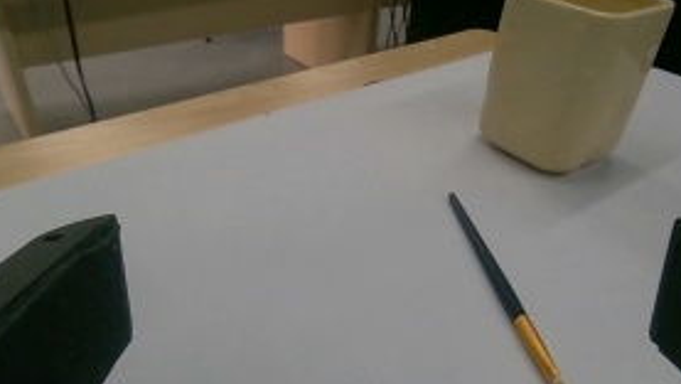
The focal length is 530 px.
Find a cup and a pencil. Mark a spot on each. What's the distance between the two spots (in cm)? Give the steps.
Cup: pixel (581, 28), depth ~ 30.7 cm
Pencil: pixel (497, 281), depth ~ 27.4 cm
Difference in the image plane ~ 15.5 cm
Depth difference = 30.7 - 27.4 = 3.3 cm
Distance = sqrt(difference in the image plane**2 + depth difference**2) = sqrt(15.5**2 + 3.3**2) = 15.8 cm
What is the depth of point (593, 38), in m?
0.306
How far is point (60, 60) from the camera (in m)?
1.373
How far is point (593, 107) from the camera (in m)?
0.330
